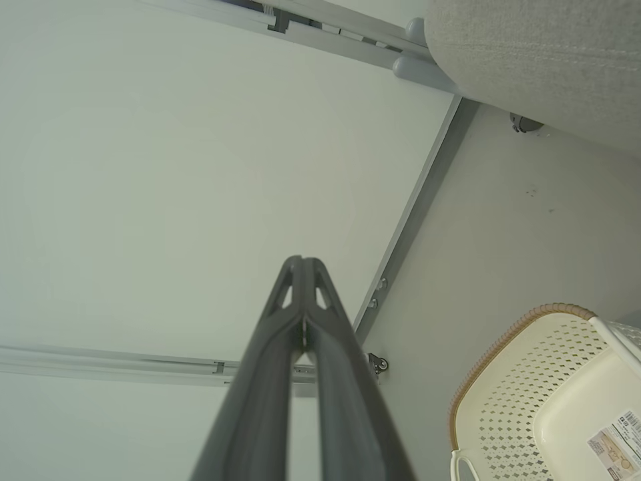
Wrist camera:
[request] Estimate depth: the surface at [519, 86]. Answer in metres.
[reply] The surface at [519, 86] sits about 0.282 metres away.
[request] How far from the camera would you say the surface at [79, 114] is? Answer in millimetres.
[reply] Somewhere near 622 millimetres.
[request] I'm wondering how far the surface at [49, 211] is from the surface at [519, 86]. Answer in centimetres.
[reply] 91.5 centimetres or so.
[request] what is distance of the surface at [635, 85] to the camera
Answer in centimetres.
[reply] Roughly 18.4 centimetres.
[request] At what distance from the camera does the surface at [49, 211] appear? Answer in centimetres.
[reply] Approximately 71.1 centimetres.
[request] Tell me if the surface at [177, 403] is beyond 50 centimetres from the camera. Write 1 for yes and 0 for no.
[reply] 1
